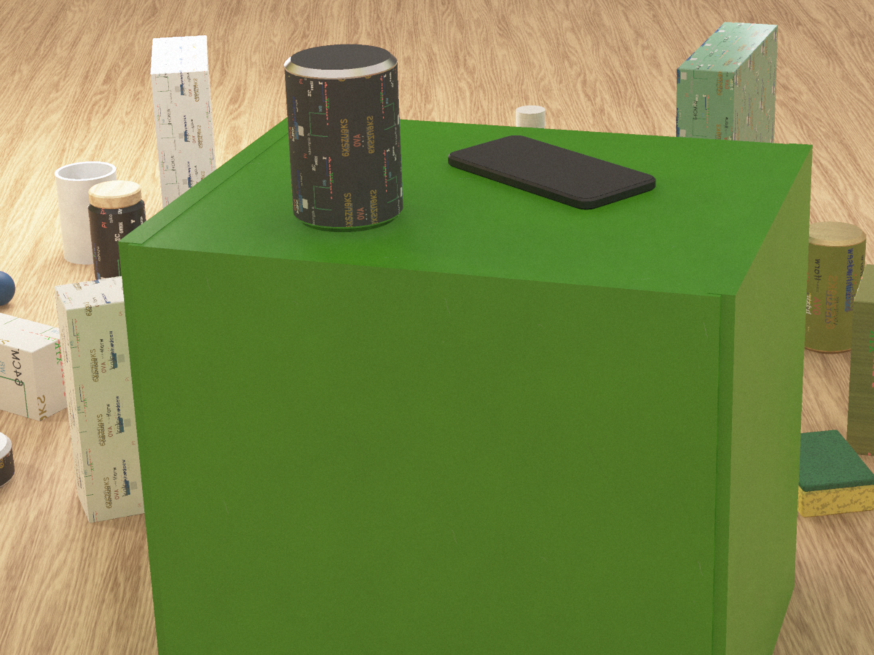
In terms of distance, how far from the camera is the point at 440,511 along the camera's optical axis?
1.32 metres

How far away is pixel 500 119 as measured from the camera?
284.9 cm

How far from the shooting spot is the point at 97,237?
7.410 ft

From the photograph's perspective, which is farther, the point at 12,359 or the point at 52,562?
the point at 12,359

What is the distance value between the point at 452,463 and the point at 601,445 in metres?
0.10

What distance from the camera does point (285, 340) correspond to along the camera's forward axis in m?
1.31

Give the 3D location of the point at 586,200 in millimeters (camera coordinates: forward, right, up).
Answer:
(1352, 100, 85)

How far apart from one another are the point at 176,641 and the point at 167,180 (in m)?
1.02

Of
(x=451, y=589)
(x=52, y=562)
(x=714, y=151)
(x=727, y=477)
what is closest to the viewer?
(x=727, y=477)

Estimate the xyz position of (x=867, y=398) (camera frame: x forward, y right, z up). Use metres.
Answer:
(1.806, 0.386, -0.064)

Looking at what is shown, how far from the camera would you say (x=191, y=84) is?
232.3 cm

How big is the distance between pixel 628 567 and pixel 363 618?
19.5 cm

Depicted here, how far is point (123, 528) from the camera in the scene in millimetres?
1742

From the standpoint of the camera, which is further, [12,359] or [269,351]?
[12,359]

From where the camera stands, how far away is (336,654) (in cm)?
139.0

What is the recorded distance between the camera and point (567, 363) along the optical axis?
49.23 inches

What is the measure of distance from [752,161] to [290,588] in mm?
445
